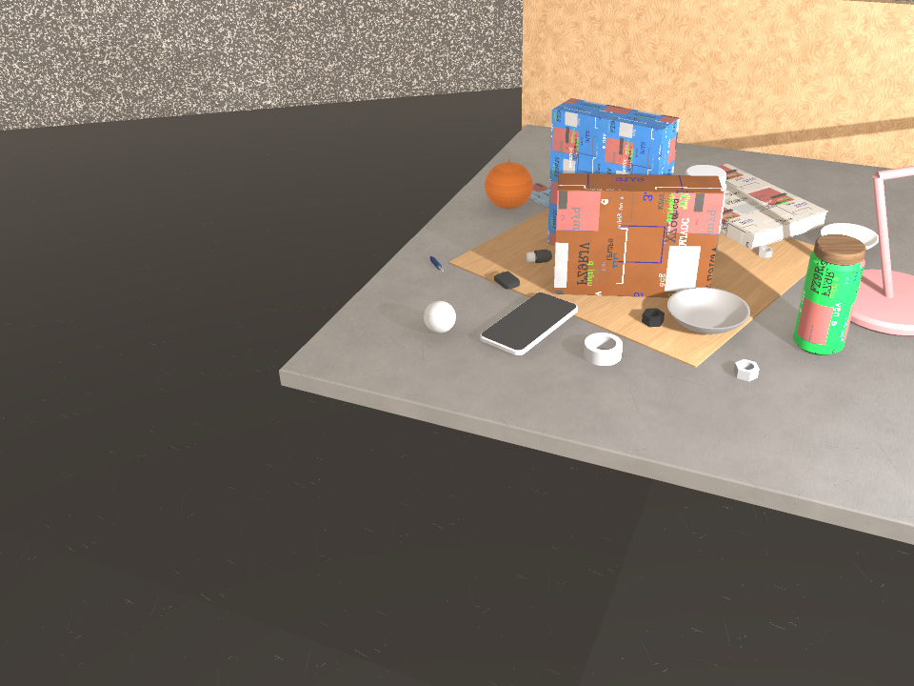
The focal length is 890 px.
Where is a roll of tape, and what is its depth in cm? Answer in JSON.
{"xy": [603, 354], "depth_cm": 112.1}
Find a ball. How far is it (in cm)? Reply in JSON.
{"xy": [439, 316], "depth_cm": 117.6}
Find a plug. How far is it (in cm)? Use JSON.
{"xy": [539, 256], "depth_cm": 134.0}
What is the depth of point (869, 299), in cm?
121.0
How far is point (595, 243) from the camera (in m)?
1.22
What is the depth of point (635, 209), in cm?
118.9
